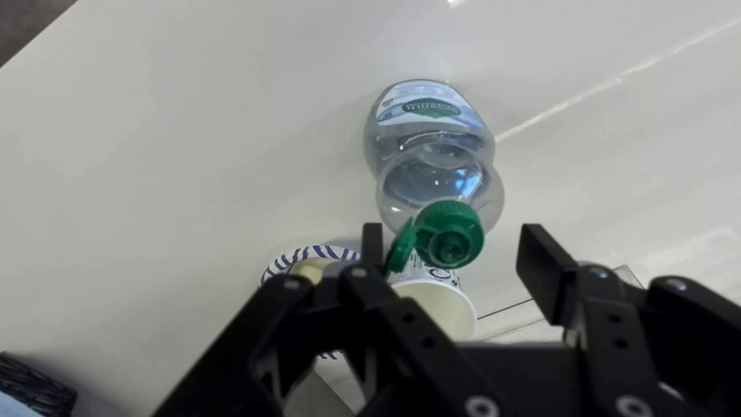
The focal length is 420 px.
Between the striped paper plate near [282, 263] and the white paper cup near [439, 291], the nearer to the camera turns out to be the white paper cup.
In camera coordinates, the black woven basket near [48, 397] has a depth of 558 millimetres.
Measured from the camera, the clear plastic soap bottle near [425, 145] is 223 millimetres away.
